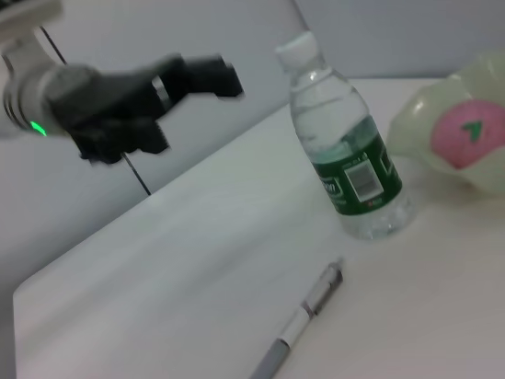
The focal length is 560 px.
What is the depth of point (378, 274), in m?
0.422
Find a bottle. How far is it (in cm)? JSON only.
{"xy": [347, 157], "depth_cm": 43.1}
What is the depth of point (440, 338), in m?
0.340
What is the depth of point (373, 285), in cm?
41.3
